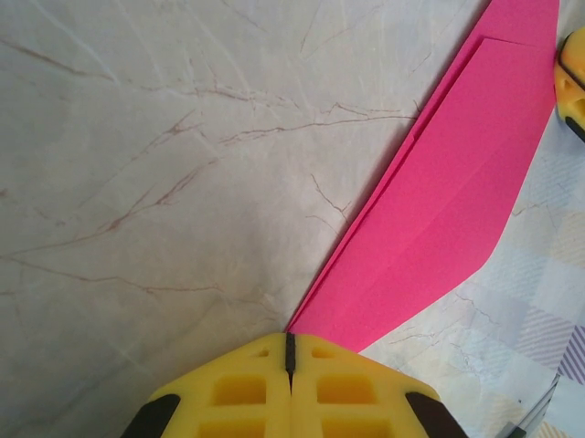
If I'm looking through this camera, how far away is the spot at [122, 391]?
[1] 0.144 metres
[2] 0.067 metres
[2]
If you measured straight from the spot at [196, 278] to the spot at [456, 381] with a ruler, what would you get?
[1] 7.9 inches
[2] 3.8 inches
[1]
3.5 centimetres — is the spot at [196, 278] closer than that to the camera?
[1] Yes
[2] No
[2]
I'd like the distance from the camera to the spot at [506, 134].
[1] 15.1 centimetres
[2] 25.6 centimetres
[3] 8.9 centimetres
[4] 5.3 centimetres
[1]
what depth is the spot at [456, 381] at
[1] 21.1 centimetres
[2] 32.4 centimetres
[1]
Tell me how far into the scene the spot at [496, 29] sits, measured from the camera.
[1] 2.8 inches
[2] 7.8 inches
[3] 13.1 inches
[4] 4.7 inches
[4]
